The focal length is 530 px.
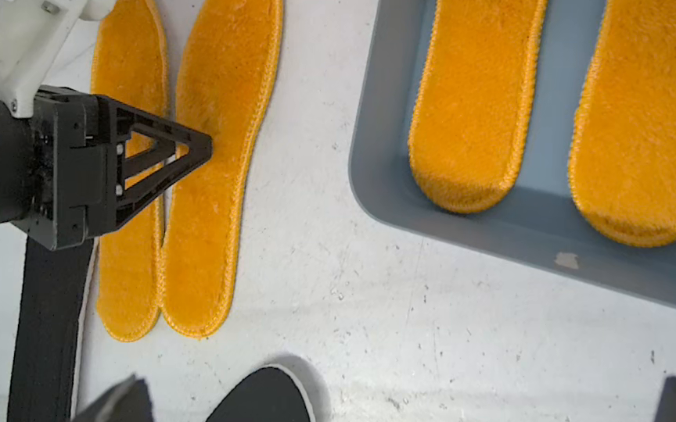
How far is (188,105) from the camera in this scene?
36.7cm

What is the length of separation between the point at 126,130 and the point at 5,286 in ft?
0.885

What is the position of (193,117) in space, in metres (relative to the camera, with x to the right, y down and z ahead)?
(-0.095, -0.061, 0.364)

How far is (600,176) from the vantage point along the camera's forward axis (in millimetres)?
230

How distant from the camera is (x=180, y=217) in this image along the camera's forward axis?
1.219ft

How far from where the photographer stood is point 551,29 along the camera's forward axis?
9.59 inches

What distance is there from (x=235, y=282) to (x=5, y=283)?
23.8cm

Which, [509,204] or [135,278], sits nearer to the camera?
[509,204]

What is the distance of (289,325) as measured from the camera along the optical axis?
0.333m

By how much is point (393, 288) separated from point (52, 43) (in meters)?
0.200

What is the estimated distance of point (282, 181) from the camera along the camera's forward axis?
33.6 cm

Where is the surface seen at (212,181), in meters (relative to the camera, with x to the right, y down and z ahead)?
(-0.079, -0.021, 0.355)

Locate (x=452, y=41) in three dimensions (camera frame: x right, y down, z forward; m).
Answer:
(0.060, -0.084, 0.262)

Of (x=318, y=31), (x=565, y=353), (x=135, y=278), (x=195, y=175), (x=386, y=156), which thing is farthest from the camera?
(x=135, y=278)

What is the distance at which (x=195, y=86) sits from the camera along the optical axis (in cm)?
36.4

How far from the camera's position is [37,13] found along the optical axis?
24.9cm

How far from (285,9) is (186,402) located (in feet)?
0.796

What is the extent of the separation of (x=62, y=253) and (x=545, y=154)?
360mm

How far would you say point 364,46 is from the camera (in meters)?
0.303

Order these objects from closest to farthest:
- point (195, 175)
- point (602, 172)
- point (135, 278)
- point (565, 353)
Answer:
point (602, 172)
point (565, 353)
point (195, 175)
point (135, 278)

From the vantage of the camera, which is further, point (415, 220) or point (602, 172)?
point (415, 220)

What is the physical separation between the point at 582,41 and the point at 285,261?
207 millimetres

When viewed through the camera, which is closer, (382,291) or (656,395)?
(656,395)
